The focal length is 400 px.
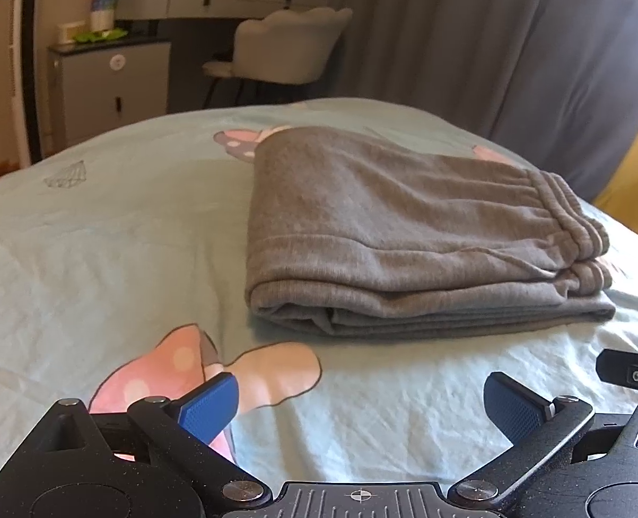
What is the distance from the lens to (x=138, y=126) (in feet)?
1.546

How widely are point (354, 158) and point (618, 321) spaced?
30.4 cm

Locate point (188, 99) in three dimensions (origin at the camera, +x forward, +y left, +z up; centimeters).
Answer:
(148.6, 55.0, 65.6)

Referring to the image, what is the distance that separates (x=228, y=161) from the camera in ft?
1.392

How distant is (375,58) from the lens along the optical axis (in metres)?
1.562

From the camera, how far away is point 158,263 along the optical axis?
0.273m

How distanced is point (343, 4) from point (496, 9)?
0.732 m

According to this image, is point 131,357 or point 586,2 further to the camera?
point 586,2

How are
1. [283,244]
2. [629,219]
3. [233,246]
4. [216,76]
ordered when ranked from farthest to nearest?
[216,76] → [629,219] → [233,246] → [283,244]

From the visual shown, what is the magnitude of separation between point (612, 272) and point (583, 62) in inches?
41.47

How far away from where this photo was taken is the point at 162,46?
118.3 cm

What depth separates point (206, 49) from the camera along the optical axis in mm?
1407

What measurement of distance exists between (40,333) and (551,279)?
35.6cm

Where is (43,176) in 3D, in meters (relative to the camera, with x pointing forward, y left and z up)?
(0.355, 0.308, 0.094)

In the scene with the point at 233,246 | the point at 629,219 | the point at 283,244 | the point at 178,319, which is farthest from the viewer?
the point at 629,219

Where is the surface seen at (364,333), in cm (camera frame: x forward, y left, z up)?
(23.7, -2.7, -4.5)

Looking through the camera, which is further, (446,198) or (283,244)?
(446,198)

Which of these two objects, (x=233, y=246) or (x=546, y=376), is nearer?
(x=546, y=376)

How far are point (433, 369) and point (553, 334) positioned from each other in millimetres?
121

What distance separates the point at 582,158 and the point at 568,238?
3.769 ft

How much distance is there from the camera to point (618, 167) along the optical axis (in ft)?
3.474

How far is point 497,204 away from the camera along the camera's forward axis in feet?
0.973

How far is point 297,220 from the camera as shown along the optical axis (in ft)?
0.705
